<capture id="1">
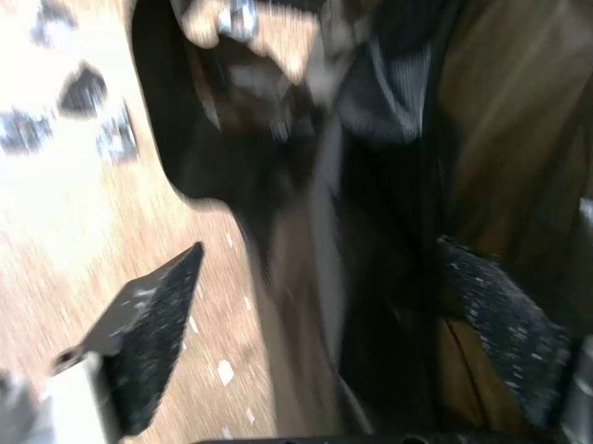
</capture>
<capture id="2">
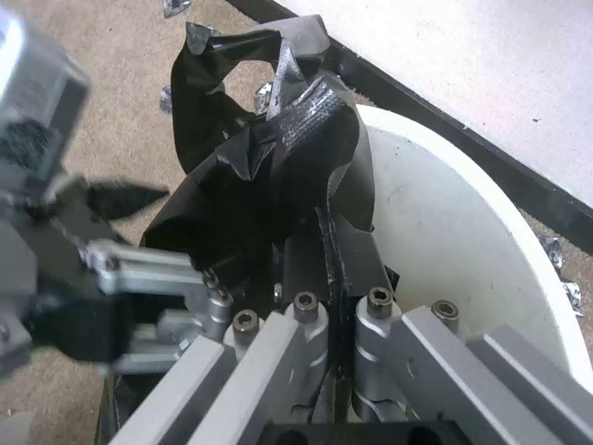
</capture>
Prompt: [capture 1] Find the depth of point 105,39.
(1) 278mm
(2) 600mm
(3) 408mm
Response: 3

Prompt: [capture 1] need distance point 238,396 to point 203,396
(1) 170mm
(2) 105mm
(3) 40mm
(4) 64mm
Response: 3

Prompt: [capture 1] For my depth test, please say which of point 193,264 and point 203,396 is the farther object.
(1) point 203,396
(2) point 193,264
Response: 1

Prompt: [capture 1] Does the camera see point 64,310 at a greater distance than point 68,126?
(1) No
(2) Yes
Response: 1

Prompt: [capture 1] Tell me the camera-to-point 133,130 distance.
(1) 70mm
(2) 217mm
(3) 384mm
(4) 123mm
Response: 3

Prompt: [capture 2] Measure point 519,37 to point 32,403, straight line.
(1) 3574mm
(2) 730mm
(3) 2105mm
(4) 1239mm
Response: 2

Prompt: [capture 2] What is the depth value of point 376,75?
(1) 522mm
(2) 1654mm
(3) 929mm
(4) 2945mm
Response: 1

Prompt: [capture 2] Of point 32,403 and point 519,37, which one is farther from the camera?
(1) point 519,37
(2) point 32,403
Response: 2

